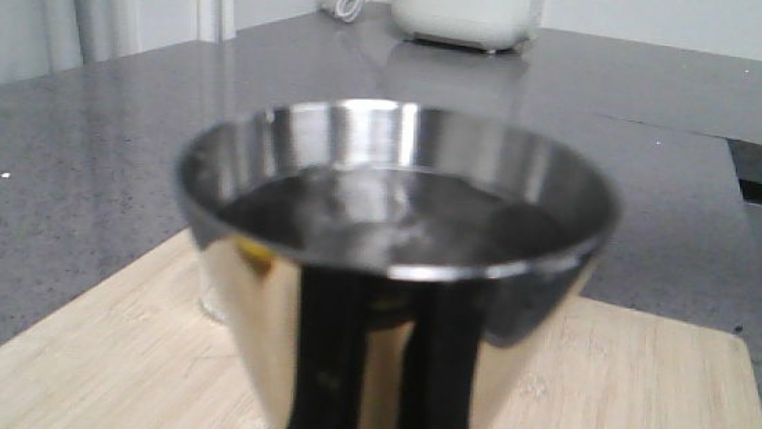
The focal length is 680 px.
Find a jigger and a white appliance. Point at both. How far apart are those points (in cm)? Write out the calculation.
Jigger: pixel (390, 247), depth ≈ 10.5 cm
White appliance: pixel (483, 4), depth ≈ 93.2 cm
Difference in the image plane ≈ 38.3 cm
Depth difference = 93.2 − 10.5 = 82.7 cm
Distance = √(difference in the image plane² + depth difference²) = √(38.3² + 82.7²) = 91.1 cm
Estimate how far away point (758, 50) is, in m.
1.15
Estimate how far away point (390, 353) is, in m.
0.06
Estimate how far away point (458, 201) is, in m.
0.11
